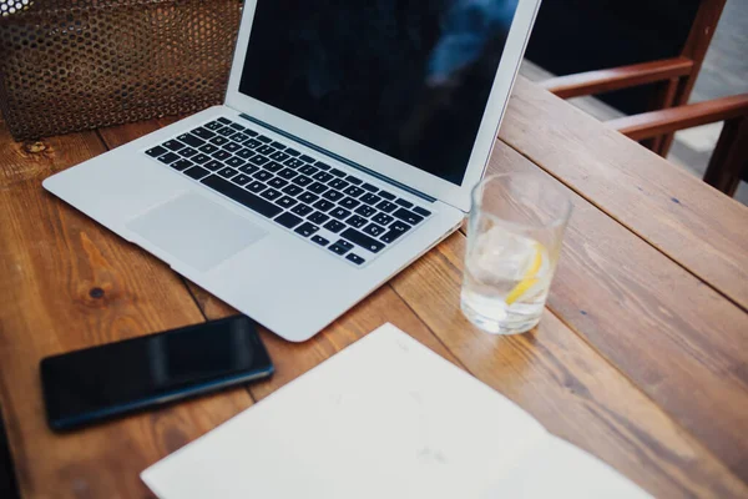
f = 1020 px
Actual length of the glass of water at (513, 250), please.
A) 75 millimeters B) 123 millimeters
B) 123 millimeters
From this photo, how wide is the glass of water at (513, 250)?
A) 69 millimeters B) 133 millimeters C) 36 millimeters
A) 69 millimeters
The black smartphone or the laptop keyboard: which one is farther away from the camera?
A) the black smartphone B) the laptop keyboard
B) the laptop keyboard
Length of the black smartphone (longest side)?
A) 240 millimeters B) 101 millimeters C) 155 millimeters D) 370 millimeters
C) 155 millimeters
